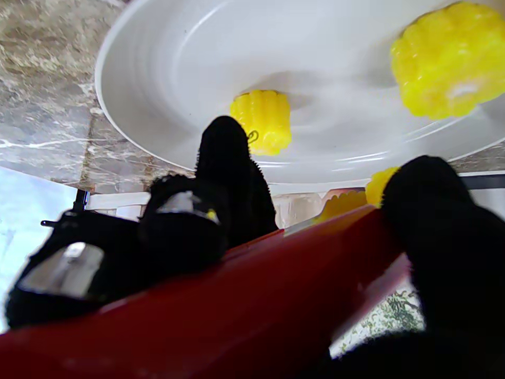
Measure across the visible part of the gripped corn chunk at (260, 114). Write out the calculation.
Real size: about 4.4 cm
Opposite edges: (259, 90), (262, 155)
Size in the image = sqrt((262 - 259)^2 + (155 - 90)^2) = 65 px
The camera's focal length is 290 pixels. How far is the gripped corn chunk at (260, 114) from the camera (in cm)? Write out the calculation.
Distance from the camera = focal length * real size / size in the image = 290 * 4.4 / 65 = 19.6 cm
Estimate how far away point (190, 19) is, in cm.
14.3
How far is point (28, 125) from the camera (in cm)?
29.6
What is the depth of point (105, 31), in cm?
16.4
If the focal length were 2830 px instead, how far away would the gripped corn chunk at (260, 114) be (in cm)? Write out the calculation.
Distance from the camera = focal length * real size / size in the image = 2830 * 4.4 / 65 = 191.6 cm
